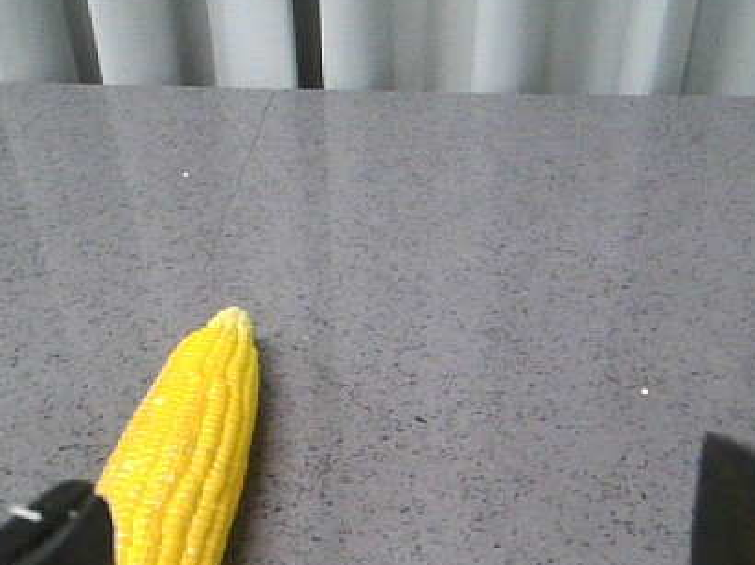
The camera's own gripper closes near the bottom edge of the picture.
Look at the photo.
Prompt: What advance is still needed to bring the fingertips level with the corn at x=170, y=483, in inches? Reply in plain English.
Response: The corn at x=170, y=483 lies ahead of the gripper tips, along the gripper axis, by 6.9 inches.

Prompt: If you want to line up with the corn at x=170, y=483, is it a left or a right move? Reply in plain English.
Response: Measured against the claw, the corn at x=170, y=483 lies left.

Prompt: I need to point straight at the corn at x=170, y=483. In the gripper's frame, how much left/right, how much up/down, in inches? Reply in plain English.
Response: To center the corn at x=170, y=483 on the tool axis, the gripper moves 3.2 inches to the left and 4.1 inches down.

